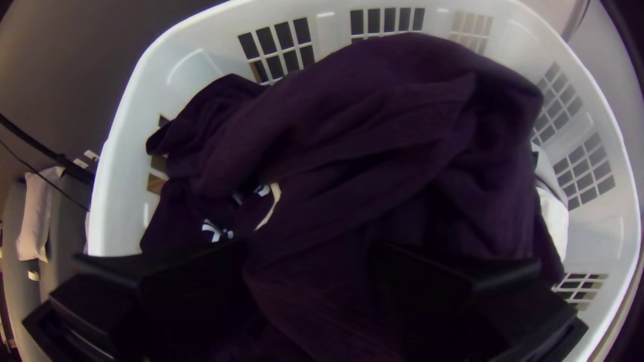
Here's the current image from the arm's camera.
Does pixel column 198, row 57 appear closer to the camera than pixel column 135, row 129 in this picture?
no
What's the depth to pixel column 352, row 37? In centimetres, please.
22.9cm
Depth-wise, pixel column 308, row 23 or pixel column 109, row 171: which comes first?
pixel column 109, row 171
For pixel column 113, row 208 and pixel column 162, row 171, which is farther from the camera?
pixel column 162, row 171
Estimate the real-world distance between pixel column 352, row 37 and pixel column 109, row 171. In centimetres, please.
27.8cm
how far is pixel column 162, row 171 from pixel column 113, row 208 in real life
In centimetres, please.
5.9cm
